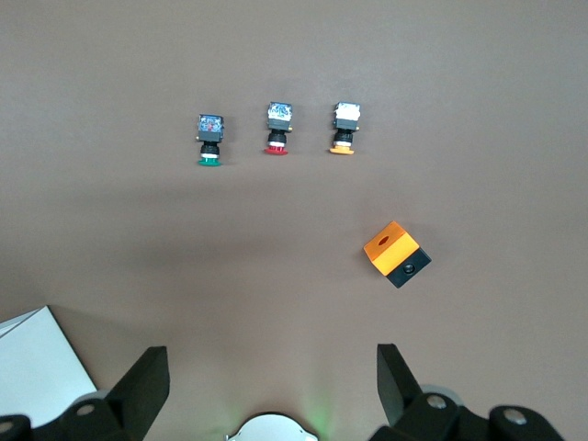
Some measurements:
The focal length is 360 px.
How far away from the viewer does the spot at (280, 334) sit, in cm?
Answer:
I'd say 67.5 centimetres.
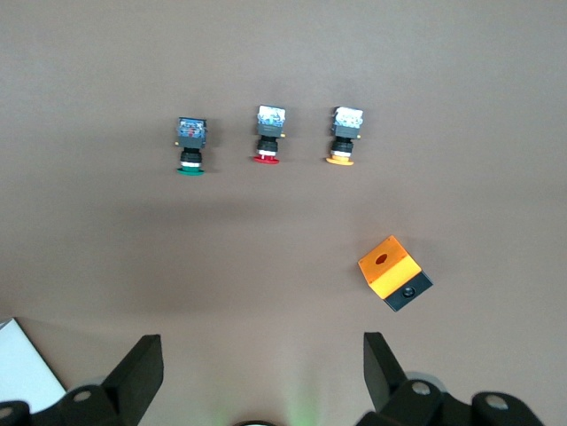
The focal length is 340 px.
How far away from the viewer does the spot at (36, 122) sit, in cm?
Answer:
I'd say 47.8 centimetres.
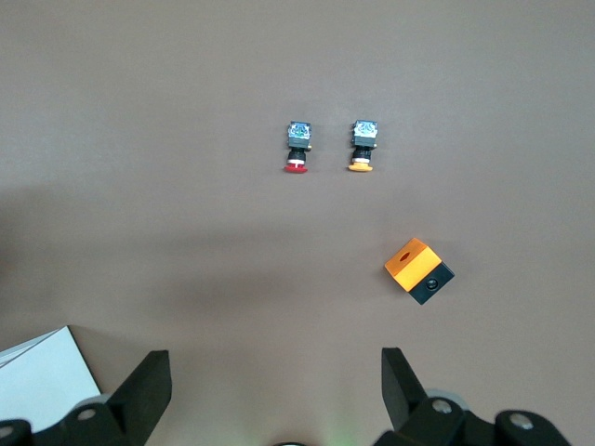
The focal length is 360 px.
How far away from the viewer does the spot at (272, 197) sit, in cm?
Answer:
I'd say 61.6 centimetres.
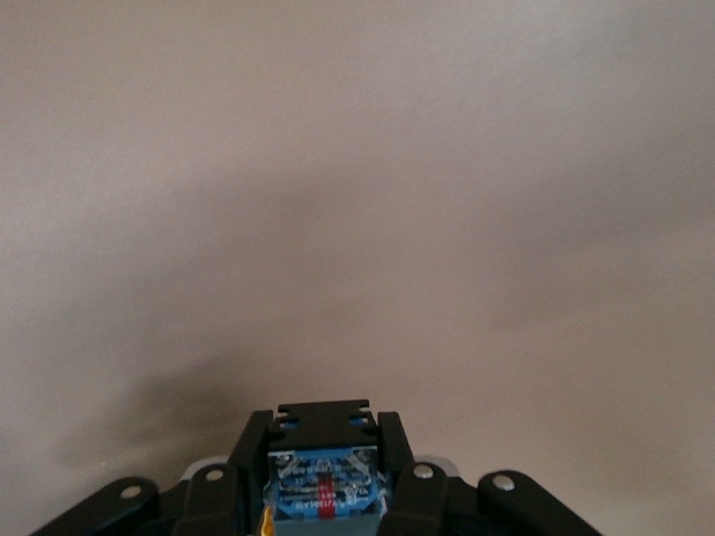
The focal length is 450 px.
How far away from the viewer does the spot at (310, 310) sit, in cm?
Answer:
I'd say 35.9 centimetres.
